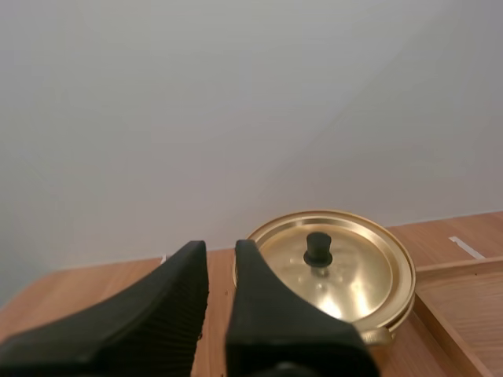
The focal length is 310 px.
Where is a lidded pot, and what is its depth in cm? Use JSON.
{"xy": [338, 271], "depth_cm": 28.7}
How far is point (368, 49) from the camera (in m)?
0.421
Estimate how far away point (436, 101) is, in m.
0.450
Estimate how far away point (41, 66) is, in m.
0.408
